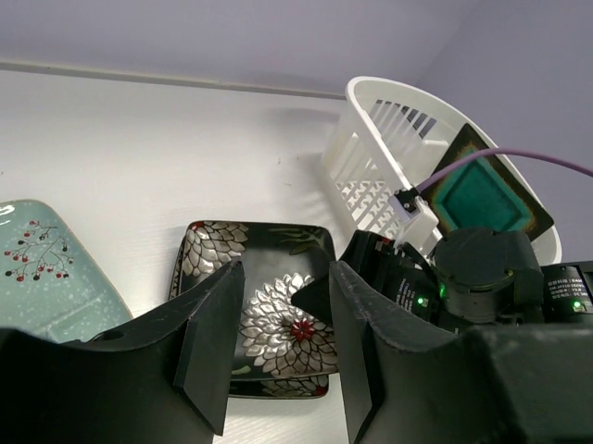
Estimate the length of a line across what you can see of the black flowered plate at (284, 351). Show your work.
True span ~ 20.5 cm
Edge pixels: (253, 223), (253, 397)
Span in pixels = 397 - 223 = 174 px
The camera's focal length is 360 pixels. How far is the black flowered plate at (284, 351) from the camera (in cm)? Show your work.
Distance from the camera = focal length * true span / span in pixels = 360 * 20.5 / 174 = 42.4 cm
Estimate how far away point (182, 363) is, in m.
0.074
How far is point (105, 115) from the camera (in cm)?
53.8
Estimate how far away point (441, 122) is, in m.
0.701
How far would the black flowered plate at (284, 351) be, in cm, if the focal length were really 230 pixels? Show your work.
Distance from the camera = focal length * true span / span in pixels = 230 * 20.5 / 174 = 27.1 cm
